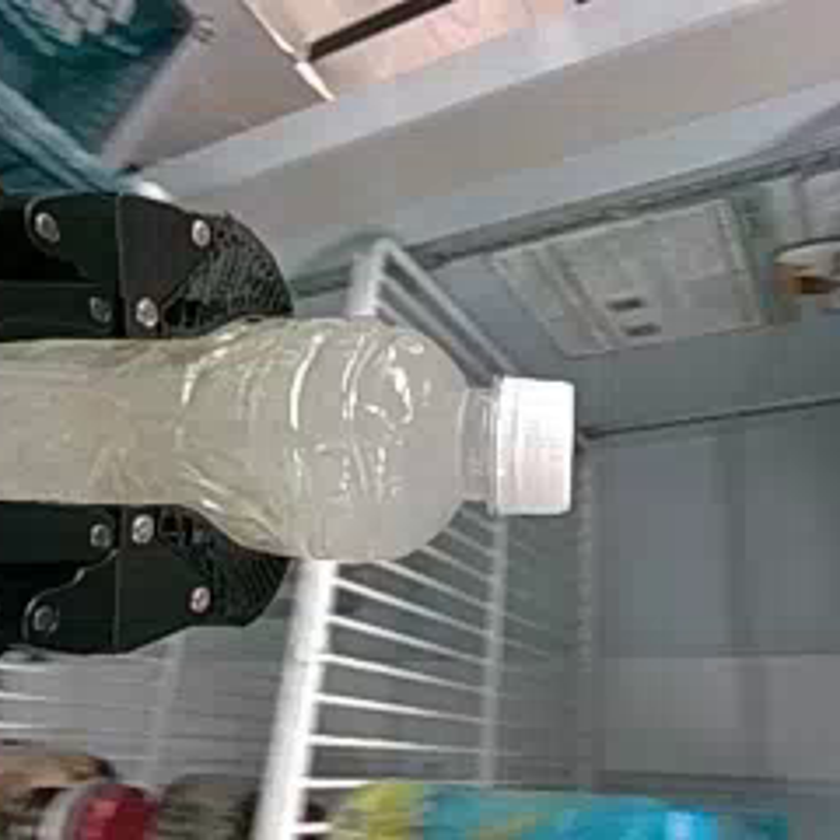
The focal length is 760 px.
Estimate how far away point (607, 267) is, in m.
0.45
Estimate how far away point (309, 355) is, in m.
0.15
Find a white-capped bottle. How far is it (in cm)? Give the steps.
Position in the image: (302, 428)
Endpoints: (236, 323), (236, 537)
Size in the image = 537 − 323 = 214 px
True size ≈ 4.2 cm
Distance = focal length × true size ÷ size in the image = 760 × 4.2 ÷ 214 = 14.9 cm
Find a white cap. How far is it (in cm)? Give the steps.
Position in the image: (533, 400)
Endpoints: (533, 379), (533, 512)
Size in the image = 512 − 379 = 133 px
True size ≈ 2.9 cm
Distance = focal length × true size ÷ size in the image = 760 × 2.9 ÷ 133 = 16.6 cm
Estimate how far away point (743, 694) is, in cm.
55.8
